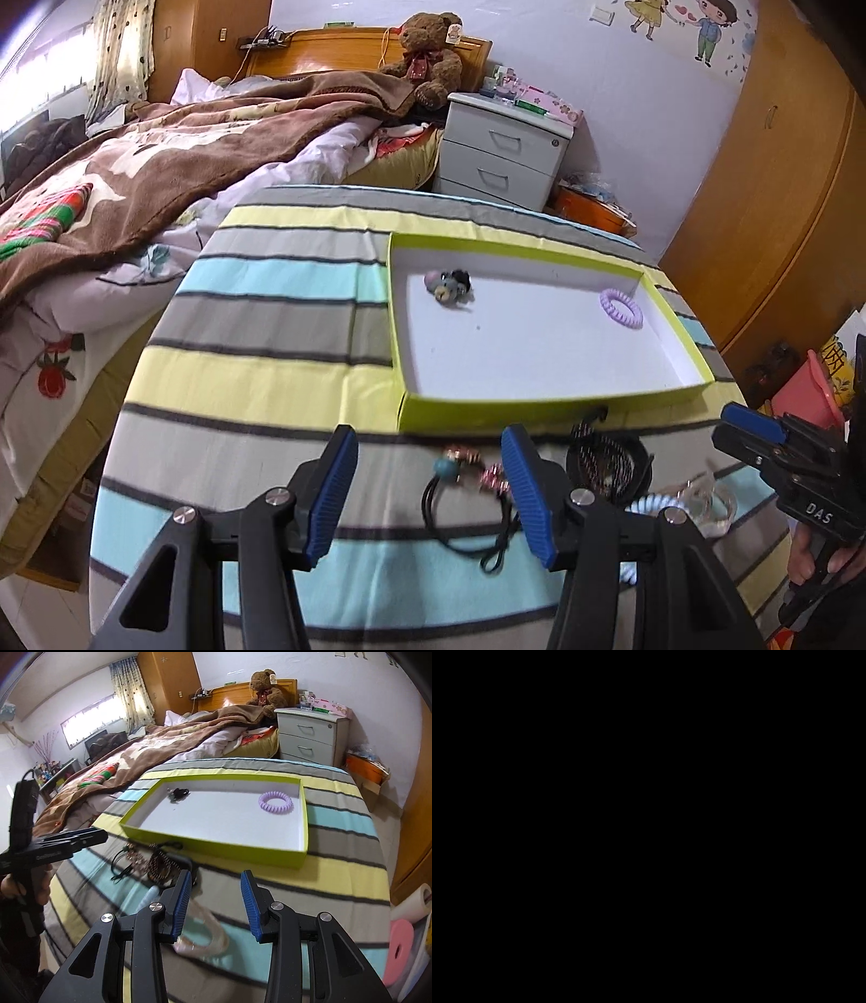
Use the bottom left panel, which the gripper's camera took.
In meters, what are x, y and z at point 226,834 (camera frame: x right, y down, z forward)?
(0.015, 0.002, 0.223)

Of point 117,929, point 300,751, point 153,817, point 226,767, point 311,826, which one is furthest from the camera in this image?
point 300,751

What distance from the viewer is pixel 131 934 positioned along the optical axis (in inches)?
2.49

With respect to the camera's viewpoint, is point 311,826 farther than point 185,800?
No

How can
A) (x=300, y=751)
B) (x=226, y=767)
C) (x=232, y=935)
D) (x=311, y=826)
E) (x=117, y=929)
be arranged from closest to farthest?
1. (x=117, y=929)
2. (x=232, y=935)
3. (x=311, y=826)
4. (x=226, y=767)
5. (x=300, y=751)

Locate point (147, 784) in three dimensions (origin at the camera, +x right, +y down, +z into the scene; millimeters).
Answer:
(-184, -135, 415)

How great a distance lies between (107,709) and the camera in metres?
1.684

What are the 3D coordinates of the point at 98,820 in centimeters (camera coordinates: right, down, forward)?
(-28.9, -3.1, 34.2)

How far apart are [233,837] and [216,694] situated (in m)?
2.052

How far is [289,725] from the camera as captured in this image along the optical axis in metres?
0.763

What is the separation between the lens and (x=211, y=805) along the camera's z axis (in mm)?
275

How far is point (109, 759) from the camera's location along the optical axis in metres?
1.355

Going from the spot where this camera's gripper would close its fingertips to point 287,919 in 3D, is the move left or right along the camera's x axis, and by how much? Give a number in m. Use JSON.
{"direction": "right", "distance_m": 0.033}

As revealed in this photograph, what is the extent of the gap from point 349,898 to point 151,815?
0.329 meters

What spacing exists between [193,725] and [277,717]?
2.283 feet

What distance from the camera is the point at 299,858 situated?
0.501 ft

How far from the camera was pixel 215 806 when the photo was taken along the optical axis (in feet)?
0.887

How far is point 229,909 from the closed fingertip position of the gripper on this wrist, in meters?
0.050

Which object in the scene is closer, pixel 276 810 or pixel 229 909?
pixel 229 909

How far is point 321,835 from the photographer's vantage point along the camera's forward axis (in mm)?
190

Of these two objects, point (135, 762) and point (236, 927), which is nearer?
point (236, 927)

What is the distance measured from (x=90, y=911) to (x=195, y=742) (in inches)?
35.65

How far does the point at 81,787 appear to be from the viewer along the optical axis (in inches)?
26.94

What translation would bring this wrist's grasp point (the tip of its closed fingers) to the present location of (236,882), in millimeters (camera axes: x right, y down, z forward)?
(23, 17, 45)

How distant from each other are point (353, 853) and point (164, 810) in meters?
0.311

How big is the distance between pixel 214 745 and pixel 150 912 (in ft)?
2.618

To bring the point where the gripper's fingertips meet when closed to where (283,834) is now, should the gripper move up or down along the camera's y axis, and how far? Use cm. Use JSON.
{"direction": "up", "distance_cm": 3.5}
